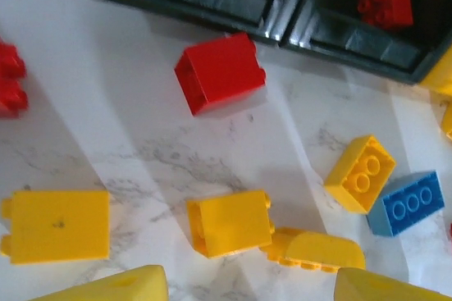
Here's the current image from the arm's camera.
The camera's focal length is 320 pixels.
Prompt: To line the yellow lego at (359,175) up horizontally with the red lego at (217,71) in the image, which way should it not slide, left or right?
Response: Right.

Prompt: Suppose the lens faces north horizontally: is the blue lego at (412,197) more to the east or west of the image centre?
Response: East.

Prompt: If a tool sweeps the red lego at (217,71) rightward in the camera image, does the red lego at (217,71) get closer to the blue lego at (412,197)?
Response: Yes.

